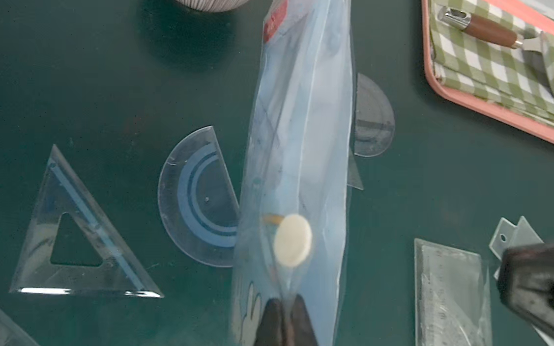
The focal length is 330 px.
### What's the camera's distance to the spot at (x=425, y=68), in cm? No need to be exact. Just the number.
38

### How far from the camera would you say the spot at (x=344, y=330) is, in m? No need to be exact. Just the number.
0.28

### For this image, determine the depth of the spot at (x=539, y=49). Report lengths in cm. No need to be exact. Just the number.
43

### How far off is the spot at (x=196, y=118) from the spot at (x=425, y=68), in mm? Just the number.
277

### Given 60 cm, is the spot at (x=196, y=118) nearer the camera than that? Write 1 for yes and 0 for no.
1

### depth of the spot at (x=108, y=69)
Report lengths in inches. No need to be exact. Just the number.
10

